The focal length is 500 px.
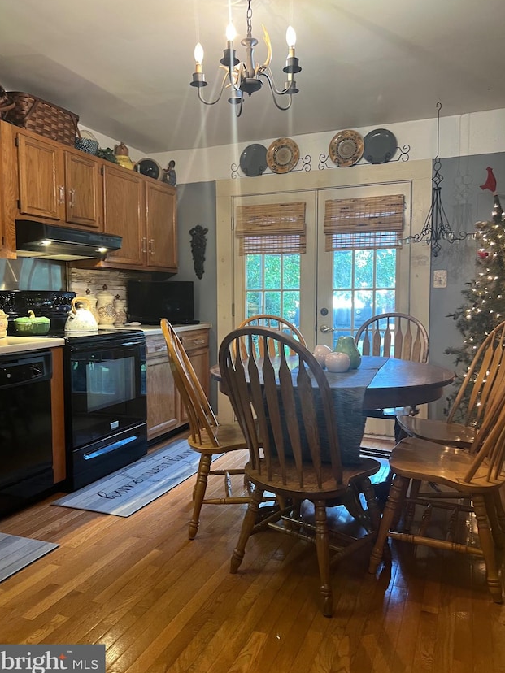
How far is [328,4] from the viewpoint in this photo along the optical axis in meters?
2.38

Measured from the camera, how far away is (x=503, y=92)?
11.0ft

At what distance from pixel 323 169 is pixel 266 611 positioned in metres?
3.45

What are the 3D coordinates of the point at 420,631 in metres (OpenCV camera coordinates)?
(0.57, 1.01, 1.70)

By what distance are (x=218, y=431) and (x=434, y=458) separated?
1057 millimetres

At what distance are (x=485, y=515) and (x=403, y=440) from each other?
53 centimetres

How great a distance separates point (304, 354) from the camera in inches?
64.3

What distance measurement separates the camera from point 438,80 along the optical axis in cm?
319

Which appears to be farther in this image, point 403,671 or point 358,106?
point 358,106

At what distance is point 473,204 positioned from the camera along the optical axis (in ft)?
12.4

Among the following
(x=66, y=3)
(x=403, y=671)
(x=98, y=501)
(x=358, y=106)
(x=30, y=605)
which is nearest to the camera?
(x=403, y=671)

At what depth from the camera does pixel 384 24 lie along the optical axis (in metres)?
2.55

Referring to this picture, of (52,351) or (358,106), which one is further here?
(358,106)

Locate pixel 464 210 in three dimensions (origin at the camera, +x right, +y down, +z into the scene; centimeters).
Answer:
(163, -97, 380)

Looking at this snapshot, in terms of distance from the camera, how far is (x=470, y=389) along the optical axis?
3559 mm

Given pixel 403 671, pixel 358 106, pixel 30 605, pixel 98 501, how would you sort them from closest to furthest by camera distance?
pixel 403 671 < pixel 30 605 < pixel 98 501 < pixel 358 106

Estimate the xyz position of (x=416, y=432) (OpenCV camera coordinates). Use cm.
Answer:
(85, 49, 256)

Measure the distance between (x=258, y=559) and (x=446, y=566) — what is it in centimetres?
81

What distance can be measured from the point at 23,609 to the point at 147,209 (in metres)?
3.21

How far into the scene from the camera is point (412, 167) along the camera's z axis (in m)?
3.91

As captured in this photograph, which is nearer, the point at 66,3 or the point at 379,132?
the point at 66,3

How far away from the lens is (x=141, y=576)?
2042mm

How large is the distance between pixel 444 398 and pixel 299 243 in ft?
5.74
